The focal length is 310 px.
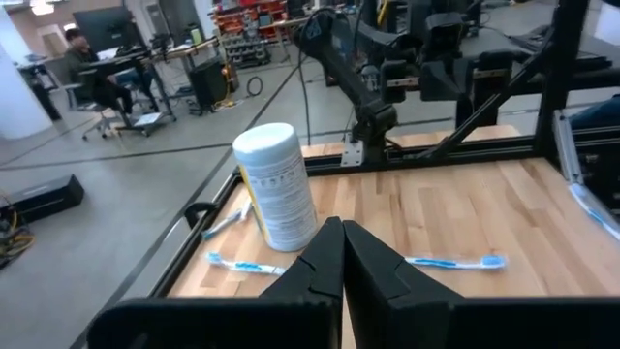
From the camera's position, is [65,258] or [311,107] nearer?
[65,258]

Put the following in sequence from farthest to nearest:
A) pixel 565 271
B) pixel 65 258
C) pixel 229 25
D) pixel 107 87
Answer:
pixel 229 25 → pixel 107 87 → pixel 65 258 → pixel 565 271

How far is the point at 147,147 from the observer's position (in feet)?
12.191

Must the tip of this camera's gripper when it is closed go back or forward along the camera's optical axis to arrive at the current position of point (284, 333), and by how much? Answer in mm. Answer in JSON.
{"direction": "back", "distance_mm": 73}

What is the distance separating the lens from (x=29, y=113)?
467.0cm

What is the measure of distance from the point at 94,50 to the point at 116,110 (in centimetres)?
75.2

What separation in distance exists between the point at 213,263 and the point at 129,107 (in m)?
4.494

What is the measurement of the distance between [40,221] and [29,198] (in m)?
0.214

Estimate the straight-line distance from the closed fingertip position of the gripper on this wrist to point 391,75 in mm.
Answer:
423

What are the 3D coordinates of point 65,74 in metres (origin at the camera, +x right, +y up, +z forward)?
(-3.054, 1.275, 3.828)

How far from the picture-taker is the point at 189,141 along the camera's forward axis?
364.5cm

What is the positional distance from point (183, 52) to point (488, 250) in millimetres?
4822

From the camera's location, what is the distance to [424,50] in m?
0.474

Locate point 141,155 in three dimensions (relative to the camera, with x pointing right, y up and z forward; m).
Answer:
(-1.937, 0.248, 3.537)

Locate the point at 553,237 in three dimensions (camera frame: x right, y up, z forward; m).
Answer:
(0.379, -0.093, 0.488)

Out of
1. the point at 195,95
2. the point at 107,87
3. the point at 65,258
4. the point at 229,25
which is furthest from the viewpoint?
the point at 229,25

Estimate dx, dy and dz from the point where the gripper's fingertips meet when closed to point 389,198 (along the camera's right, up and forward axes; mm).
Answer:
(151, -24, 545)

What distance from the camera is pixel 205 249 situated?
2.053 feet

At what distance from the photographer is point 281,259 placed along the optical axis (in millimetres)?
564

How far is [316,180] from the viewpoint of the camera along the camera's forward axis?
772 mm

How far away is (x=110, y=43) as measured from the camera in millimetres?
3713

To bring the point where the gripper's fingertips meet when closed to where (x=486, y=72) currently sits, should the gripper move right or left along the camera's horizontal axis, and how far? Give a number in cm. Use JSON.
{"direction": "right", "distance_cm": 25.0}

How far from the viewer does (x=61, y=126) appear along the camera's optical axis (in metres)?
5.112

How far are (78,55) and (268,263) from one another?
15.039 ft

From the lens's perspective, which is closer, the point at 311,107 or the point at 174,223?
the point at 174,223

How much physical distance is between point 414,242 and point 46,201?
3301mm

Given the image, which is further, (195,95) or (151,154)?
(195,95)
